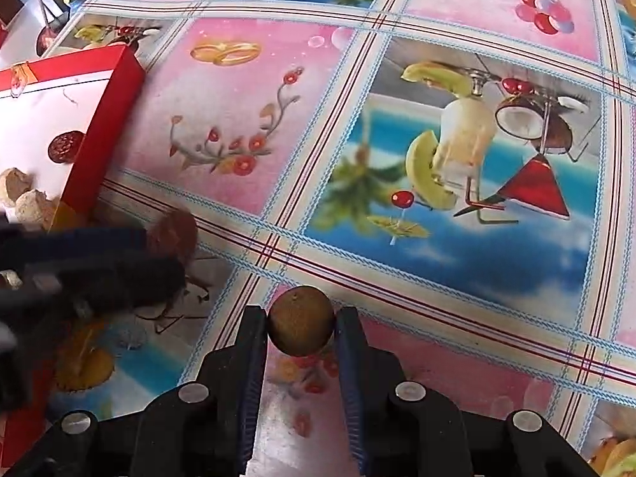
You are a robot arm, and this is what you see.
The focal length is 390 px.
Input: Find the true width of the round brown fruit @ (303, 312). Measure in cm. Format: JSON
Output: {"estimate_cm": 2.0}
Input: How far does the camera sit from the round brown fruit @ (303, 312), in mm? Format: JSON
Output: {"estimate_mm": 115}
